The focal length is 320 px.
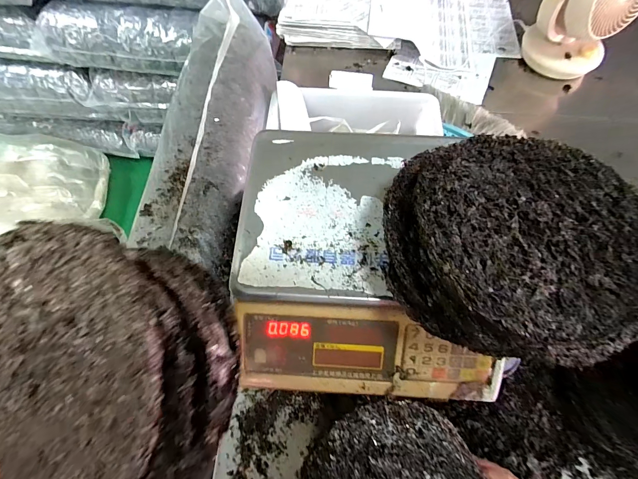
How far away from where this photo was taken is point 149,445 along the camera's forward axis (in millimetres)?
184

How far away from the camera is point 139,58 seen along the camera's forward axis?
96.7cm

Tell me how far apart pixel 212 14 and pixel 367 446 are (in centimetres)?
88.0

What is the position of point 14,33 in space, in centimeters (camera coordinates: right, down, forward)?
(-91.9, -62.1, 97.6)

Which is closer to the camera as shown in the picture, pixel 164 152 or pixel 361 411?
pixel 361 411

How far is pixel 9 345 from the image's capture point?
0.225 m

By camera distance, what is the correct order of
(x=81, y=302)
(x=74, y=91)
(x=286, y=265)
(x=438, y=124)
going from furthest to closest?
1. (x=74, y=91)
2. (x=438, y=124)
3. (x=286, y=265)
4. (x=81, y=302)

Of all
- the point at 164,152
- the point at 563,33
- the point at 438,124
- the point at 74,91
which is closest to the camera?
the point at 164,152

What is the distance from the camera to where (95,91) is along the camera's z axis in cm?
112.6

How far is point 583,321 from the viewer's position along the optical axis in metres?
0.259

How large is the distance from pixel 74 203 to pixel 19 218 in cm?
18.4

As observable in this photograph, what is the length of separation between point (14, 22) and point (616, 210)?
1490 millimetres

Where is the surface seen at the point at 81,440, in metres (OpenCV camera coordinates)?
(-0.146, 0.123, 0.199)

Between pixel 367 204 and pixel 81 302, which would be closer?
pixel 81 302

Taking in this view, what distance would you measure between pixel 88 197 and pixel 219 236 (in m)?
1.125

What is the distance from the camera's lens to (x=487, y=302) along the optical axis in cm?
25.7

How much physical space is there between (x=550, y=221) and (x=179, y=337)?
1.041ft

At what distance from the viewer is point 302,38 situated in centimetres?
89.1

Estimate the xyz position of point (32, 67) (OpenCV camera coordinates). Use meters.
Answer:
(-0.960, -0.575, 1.085)

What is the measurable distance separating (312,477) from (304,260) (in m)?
0.246

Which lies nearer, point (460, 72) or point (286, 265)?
point (286, 265)

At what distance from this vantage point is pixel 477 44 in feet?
3.035

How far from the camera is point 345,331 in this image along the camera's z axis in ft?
1.258
